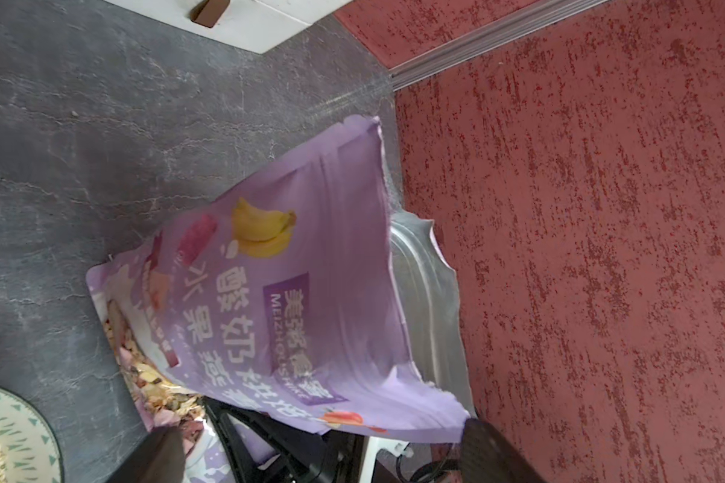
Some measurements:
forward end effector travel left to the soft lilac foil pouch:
2.6 inches
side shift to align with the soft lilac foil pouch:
Left by 1.0 inches
